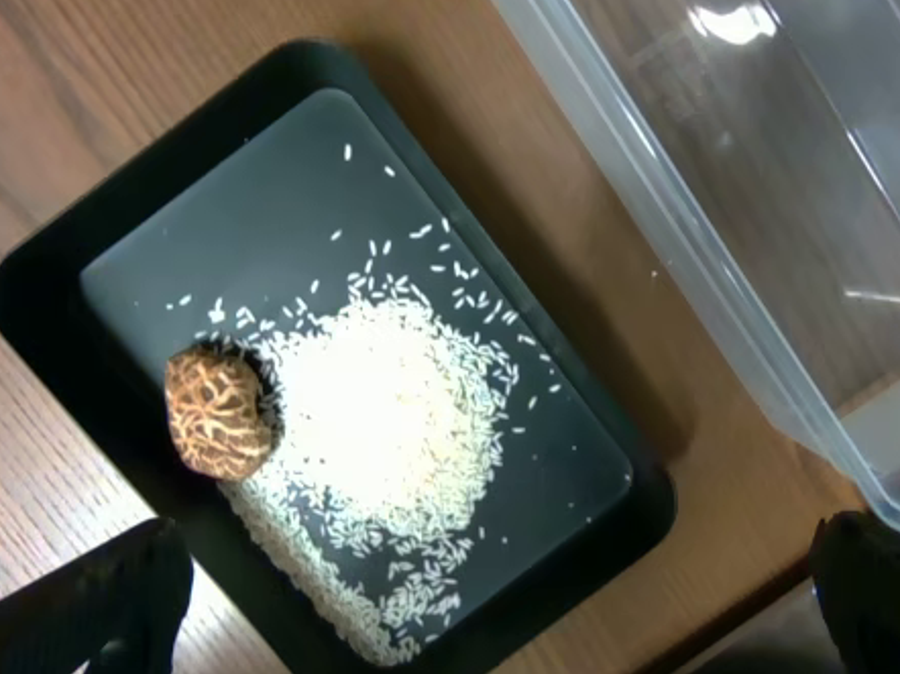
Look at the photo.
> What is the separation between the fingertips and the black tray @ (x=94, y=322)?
0.294 m.
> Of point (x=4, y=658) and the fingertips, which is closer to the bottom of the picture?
Point (x=4, y=658).
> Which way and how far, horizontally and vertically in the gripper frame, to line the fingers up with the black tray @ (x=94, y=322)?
Left 0.195 m and down 0.068 m.
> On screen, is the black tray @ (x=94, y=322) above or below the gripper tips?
Above.
